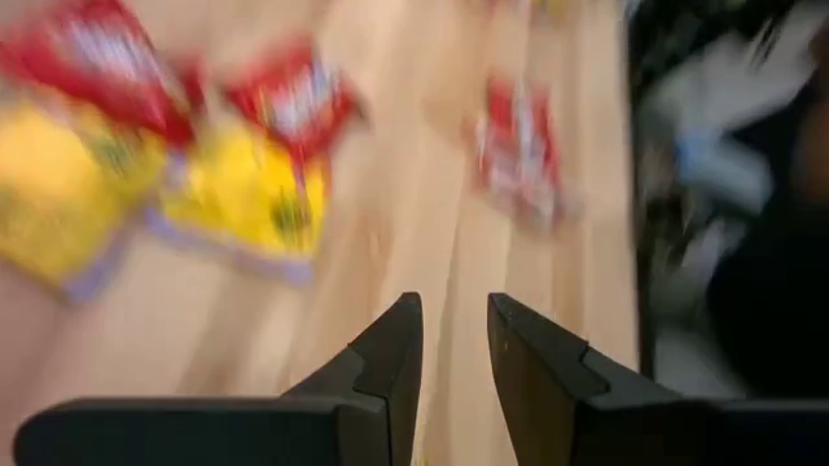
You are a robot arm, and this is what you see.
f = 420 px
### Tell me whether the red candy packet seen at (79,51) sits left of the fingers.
Yes

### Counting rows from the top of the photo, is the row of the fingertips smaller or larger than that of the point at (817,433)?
Smaller

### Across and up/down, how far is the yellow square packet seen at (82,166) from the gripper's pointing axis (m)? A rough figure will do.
0.16 metres left, then 0.02 metres up

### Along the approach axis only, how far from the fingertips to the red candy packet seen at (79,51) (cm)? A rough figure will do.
12 centimetres

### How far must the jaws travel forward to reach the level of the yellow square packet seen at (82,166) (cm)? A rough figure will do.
9 centimetres

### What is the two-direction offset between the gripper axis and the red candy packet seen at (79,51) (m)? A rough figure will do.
0.17 metres left, then 0.07 metres up

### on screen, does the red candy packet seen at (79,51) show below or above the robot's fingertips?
Above

